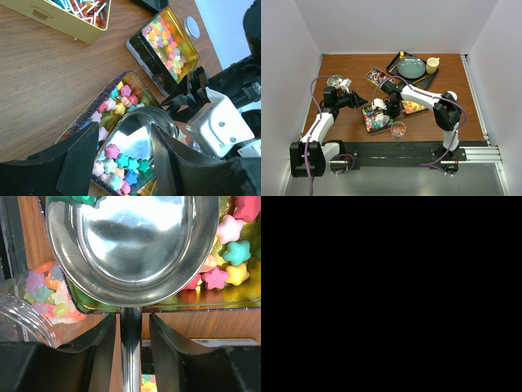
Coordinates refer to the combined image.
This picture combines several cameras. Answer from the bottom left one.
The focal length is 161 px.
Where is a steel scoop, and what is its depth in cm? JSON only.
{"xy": [130, 245], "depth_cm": 12.7}
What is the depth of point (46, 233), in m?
0.176
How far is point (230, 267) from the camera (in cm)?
15.5
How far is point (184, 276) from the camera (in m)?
0.123
